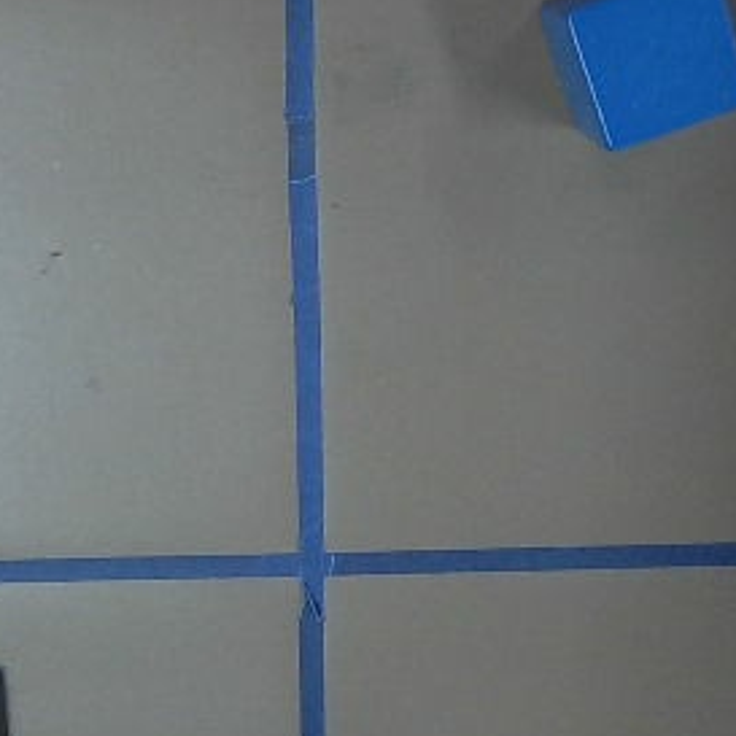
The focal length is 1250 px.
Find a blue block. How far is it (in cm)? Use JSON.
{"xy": [645, 47], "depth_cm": 40.0}
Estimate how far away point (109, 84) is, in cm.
45.6
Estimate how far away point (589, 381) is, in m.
0.481
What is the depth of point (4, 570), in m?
0.501
